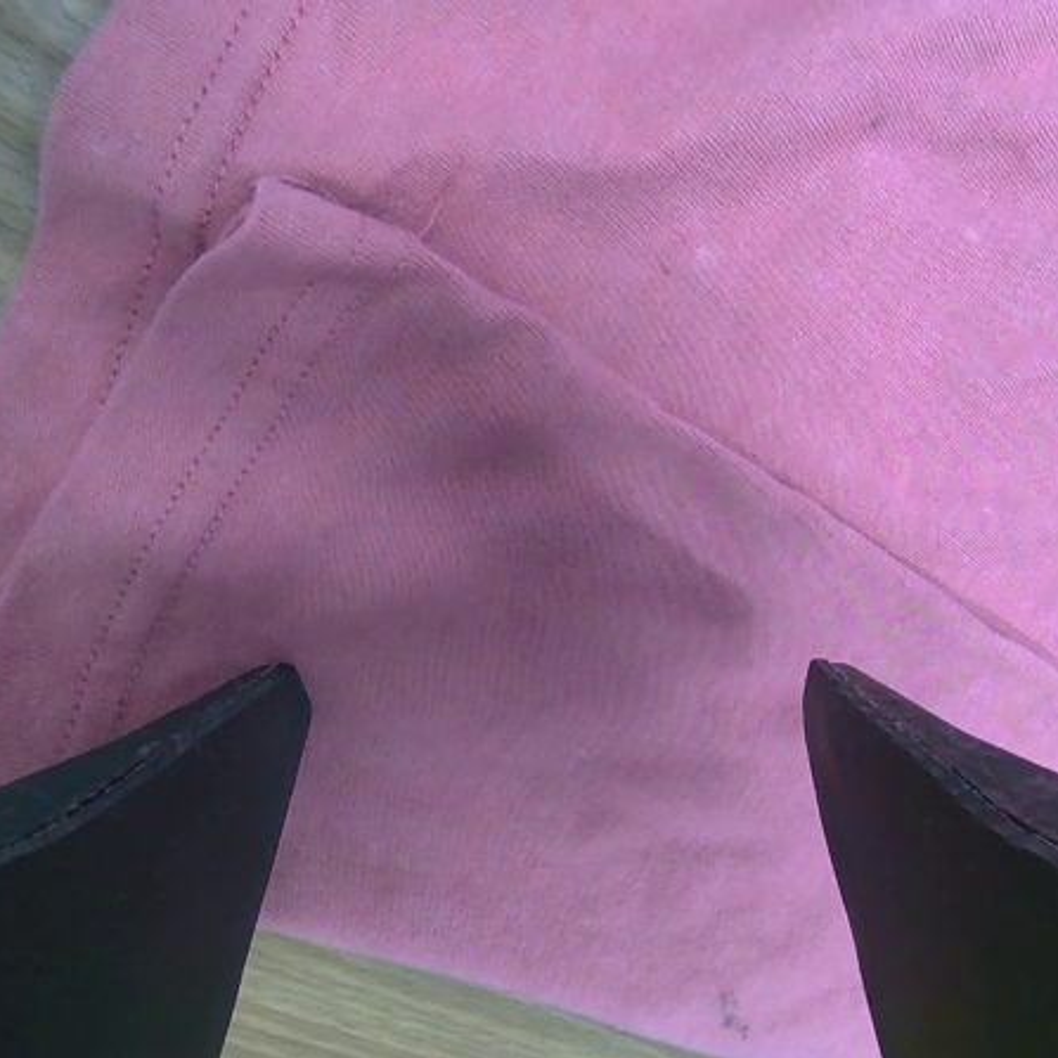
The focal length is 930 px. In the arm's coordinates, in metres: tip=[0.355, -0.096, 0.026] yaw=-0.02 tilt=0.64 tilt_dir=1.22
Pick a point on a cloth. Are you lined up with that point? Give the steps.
Cloth: at (543, 372)
Going straight down, the gripper lands at: (538, 655)
Offset right in the picture: about 0.001 m
Offset up in the picture: about 0.048 m
Picture right, in the arm's axes = (cos(yaw), sin(yaw)) = (cos(-0.02), sin(-0.02)) = (1.000, -0.020)
Picture up, in the arm's axes = (-sin(yaw), cos(yaw)) = (0.020, 1.000)
Move = offset right * picture right + offset up * picture up = 0.001 * (1.000, -0.020) + 0.048 * (0.020, 1.000) = (0.002, 0.048) m
New position = tip + move = (0.355, -0.096) + (0.002, 0.048) = (0.357, -0.048) m
Length of the move = sqrt(0.002^2 + 0.048^2) = 0.048 m
Lined up (within 0.02 m)? 0.048 >= 0.02, so no
